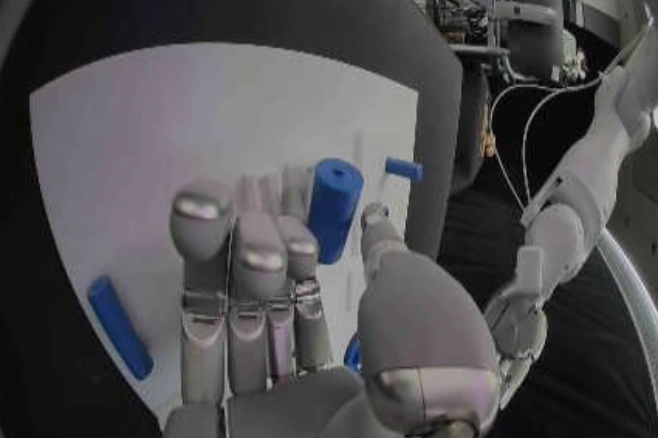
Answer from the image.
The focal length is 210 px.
* **object width the blue peg:** 2.9cm
